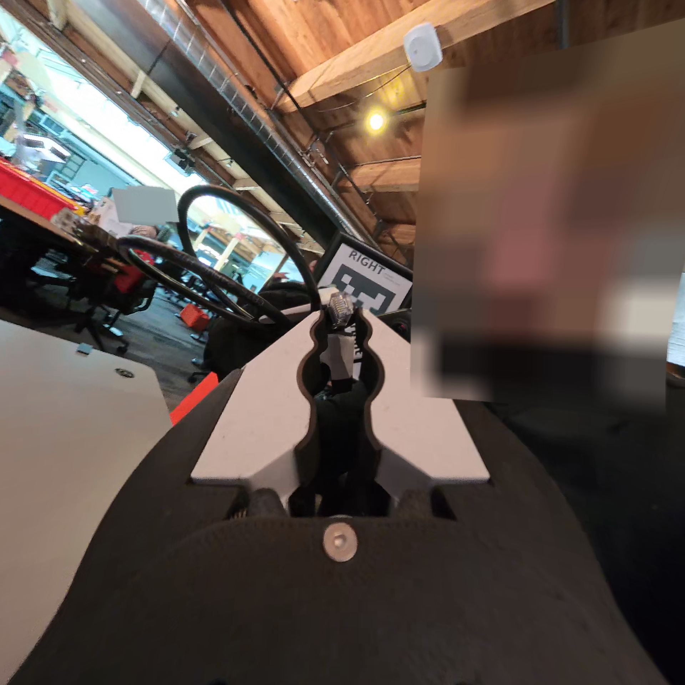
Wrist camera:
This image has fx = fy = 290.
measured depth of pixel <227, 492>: 0.06 m
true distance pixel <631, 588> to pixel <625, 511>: 0.05 m
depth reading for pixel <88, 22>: 4.38 m
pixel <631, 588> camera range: 0.22 m
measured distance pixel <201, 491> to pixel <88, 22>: 7.57 m
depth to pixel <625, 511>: 0.24 m
